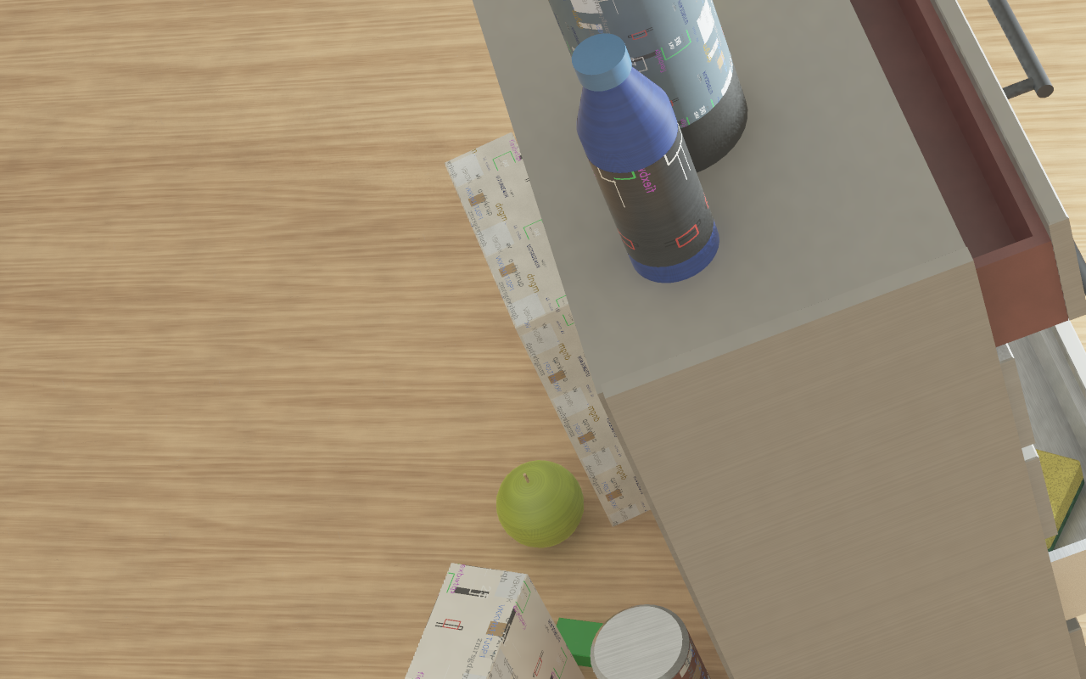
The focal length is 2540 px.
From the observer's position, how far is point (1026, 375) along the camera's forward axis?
6.128 feet

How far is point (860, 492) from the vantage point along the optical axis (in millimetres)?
1548

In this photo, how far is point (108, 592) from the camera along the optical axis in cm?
215.3

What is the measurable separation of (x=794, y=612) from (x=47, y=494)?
0.858 m

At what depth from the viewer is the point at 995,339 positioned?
4.915ft

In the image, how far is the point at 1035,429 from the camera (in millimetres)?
1837

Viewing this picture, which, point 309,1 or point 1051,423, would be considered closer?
point 1051,423

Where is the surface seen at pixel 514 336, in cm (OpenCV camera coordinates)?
(-2.5, -0.3, 219.4)

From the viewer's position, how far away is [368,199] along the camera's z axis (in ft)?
7.701

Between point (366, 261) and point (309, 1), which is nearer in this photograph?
point (366, 261)

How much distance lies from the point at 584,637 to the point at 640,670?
148mm

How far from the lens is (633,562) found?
2.015 m

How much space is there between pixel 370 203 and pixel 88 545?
411mm

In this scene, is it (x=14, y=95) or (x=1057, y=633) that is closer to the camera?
(x=1057, y=633)

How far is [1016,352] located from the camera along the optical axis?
188.3 cm

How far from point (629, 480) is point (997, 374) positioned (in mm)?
557

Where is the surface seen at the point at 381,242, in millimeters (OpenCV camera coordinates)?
(-147, -88, 2309)
